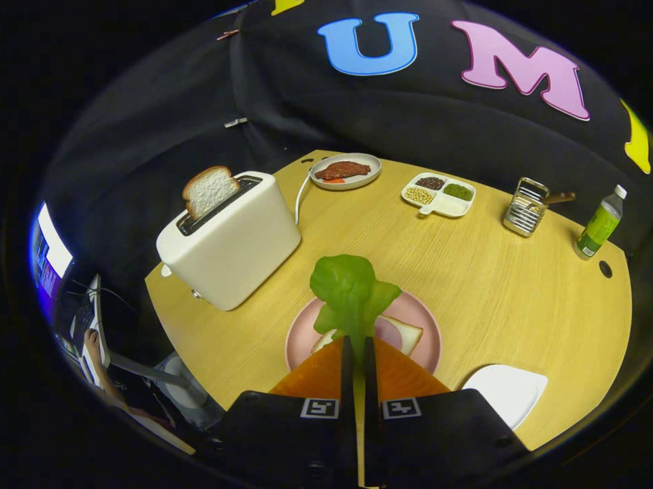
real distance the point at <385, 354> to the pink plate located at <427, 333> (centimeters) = 17.2
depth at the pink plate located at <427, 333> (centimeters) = 24.5
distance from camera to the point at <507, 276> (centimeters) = 27.7
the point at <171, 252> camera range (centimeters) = 24.8
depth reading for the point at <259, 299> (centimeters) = 36.2
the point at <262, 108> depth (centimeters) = 78.6
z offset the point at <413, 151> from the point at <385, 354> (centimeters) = 47.9
